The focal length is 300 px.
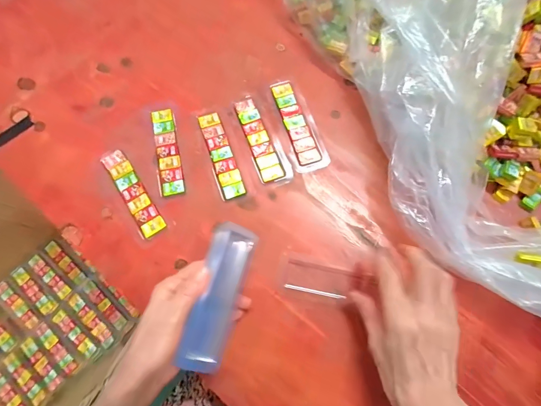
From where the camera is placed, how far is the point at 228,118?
402 mm

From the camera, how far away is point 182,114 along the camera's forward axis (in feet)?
1.322

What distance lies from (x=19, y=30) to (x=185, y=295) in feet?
1.635

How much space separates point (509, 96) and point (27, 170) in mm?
604

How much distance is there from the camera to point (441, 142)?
0.315 m

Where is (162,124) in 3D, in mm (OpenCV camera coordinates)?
(-142, -103, 400)

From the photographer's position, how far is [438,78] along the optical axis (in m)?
0.296

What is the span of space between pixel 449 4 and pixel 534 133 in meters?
0.177

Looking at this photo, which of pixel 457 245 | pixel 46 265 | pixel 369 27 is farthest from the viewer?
pixel 46 265

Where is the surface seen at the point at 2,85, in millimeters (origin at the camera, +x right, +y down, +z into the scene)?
(-379, -167, 430)

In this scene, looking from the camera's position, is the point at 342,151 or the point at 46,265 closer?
the point at 342,151

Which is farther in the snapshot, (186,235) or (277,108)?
(277,108)

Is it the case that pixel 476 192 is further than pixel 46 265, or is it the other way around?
pixel 46 265

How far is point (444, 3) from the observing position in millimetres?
324

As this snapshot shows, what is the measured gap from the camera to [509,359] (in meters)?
0.325

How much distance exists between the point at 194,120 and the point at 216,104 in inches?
1.49

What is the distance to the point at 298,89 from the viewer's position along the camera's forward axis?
1.352ft

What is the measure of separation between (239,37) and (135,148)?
0.229 m

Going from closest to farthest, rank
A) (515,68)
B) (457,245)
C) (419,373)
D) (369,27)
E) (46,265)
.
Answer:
1. (419,373)
2. (457,245)
3. (515,68)
4. (369,27)
5. (46,265)

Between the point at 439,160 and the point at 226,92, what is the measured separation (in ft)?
0.920

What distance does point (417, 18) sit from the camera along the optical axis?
315mm

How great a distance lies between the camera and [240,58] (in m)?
0.444

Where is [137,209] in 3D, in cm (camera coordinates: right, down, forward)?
(-15.8, 0.8, 36.2)
